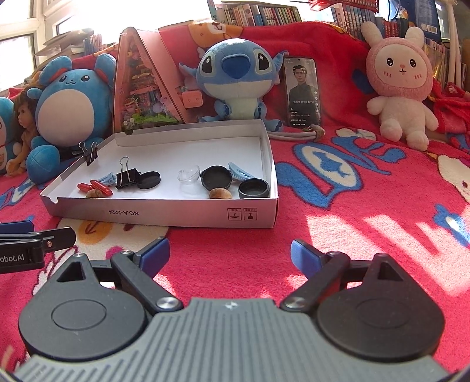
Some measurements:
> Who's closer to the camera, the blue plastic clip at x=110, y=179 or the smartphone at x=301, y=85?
the blue plastic clip
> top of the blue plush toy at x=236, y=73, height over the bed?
around 6.7 inches
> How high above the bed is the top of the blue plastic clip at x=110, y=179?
around 0.8 inches
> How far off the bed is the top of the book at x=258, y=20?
around 11.2 inches
